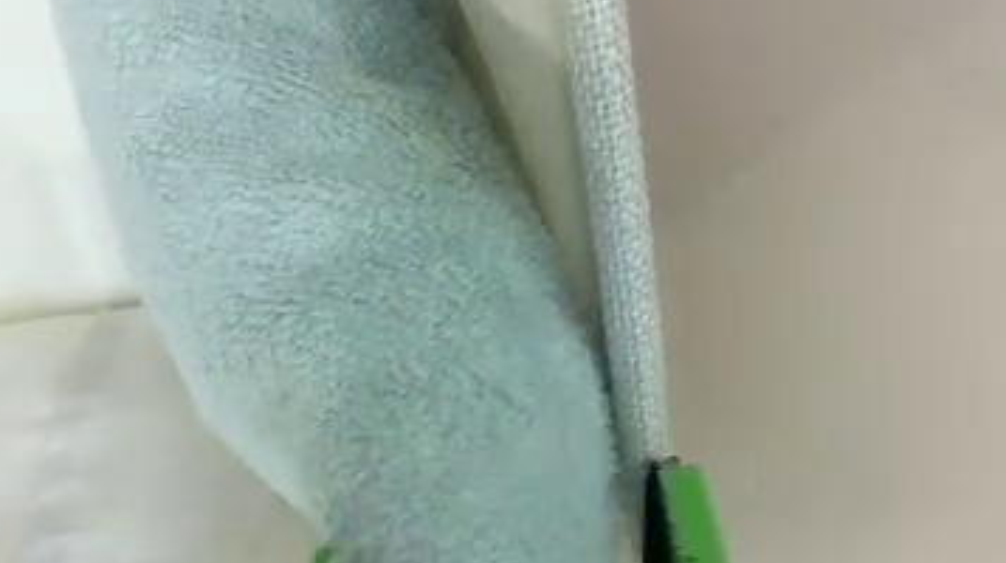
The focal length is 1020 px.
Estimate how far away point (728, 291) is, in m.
0.30
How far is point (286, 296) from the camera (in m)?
0.13
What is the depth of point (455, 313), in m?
0.13
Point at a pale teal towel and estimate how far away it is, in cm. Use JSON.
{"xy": [328, 277], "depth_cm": 13.4}
